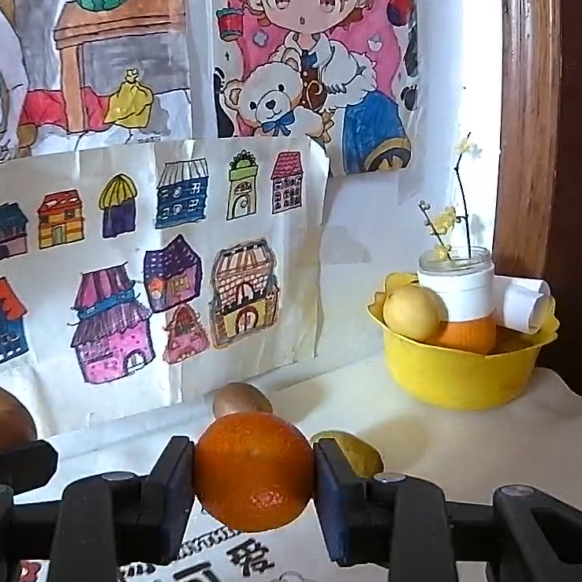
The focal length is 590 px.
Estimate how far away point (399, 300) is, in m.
0.57
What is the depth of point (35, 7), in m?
0.41
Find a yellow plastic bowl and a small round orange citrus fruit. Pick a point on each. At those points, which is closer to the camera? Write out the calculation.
Yellow plastic bowl: pixel (445, 378), depth ≈ 57.9 cm
Small round orange citrus fruit: pixel (253, 464), depth ≈ 13.1 cm
Compare the depths: 13.1 < 57.9
Answer: small round orange citrus fruit
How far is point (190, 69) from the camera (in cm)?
50.1
